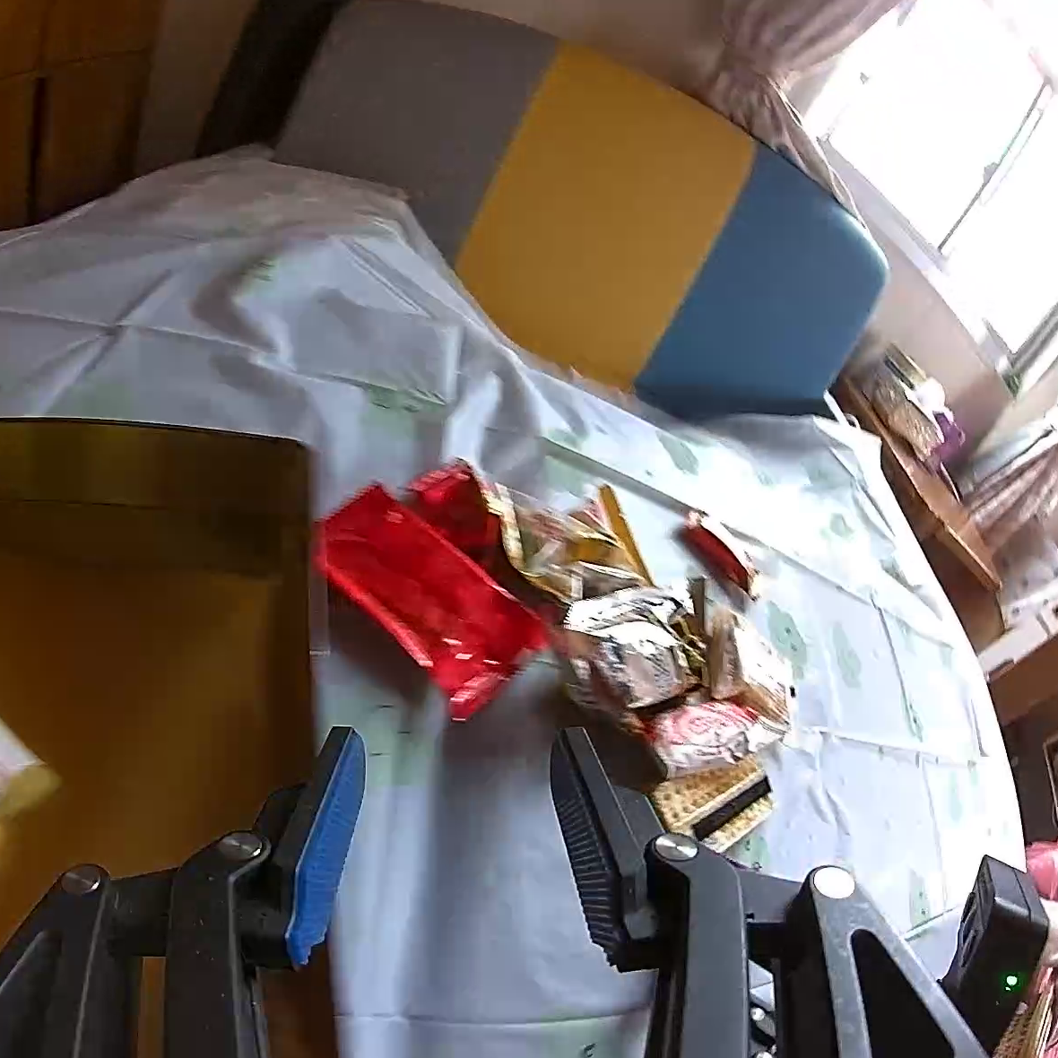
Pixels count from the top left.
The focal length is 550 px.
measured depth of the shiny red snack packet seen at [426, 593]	10 in
